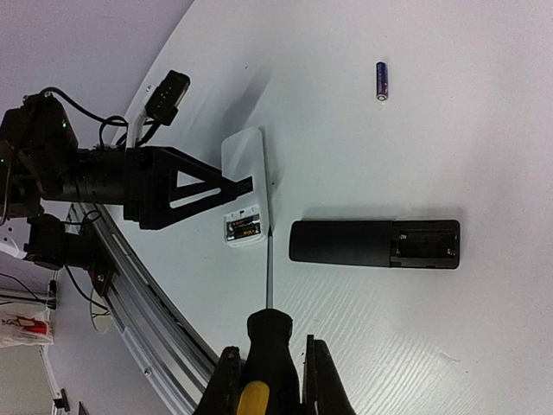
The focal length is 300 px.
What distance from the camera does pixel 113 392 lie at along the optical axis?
39.8cm

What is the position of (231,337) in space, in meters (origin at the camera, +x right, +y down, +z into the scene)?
(-0.043, 0.142, 0.303)

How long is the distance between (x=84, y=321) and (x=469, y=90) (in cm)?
72.2

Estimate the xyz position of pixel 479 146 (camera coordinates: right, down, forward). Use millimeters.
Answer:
(176, -52, 204)

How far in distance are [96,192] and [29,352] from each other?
905 mm

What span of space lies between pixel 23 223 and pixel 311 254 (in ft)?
1.482

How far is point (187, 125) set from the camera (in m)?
0.438

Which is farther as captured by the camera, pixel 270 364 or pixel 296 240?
pixel 296 240

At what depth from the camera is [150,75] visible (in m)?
0.588

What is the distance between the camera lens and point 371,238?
232 mm

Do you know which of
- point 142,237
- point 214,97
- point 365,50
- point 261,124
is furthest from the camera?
point 142,237

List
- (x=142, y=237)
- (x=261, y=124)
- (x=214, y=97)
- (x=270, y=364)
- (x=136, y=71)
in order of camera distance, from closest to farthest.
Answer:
1. (x=270, y=364)
2. (x=261, y=124)
3. (x=214, y=97)
4. (x=142, y=237)
5. (x=136, y=71)

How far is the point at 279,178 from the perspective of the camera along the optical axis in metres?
0.314

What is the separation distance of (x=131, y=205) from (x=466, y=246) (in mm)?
278

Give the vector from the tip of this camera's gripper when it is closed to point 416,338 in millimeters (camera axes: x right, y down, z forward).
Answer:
(117, 52, 108)

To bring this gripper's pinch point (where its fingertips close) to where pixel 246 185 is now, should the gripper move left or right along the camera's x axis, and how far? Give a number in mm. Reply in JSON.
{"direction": "left", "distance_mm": 24}

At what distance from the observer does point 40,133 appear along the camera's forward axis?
182mm

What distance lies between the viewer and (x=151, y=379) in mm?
340

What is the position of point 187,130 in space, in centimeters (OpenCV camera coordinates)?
(-12.9, -12.0, 43.7)

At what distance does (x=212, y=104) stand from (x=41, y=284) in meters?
0.672

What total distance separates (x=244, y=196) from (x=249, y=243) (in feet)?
0.163

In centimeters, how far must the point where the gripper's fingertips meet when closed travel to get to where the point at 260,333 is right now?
1.0

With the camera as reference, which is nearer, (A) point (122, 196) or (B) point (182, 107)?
(A) point (122, 196)

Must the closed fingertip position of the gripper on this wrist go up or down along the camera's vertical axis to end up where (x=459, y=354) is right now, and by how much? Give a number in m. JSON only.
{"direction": "down", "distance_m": 0.061}

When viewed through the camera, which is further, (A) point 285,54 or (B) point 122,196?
(A) point 285,54

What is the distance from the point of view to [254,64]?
15.18 inches

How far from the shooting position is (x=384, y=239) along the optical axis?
0.740 feet
